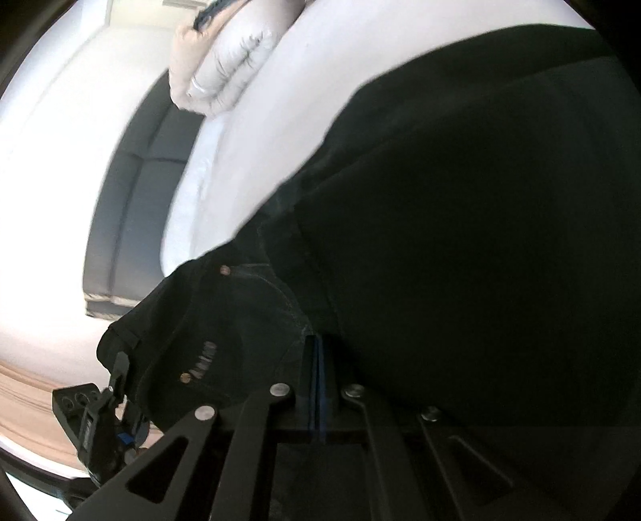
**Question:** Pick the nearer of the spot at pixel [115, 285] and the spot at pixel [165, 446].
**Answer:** The spot at pixel [165, 446] is the nearer one.

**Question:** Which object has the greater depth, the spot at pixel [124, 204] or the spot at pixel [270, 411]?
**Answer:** The spot at pixel [124, 204] is further.

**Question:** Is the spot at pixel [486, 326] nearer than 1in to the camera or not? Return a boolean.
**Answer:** false

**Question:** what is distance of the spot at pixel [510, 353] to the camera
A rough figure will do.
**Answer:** The spot at pixel [510, 353] sits about 3in away.

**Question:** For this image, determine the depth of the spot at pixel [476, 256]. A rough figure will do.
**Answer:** 3in from the camera.

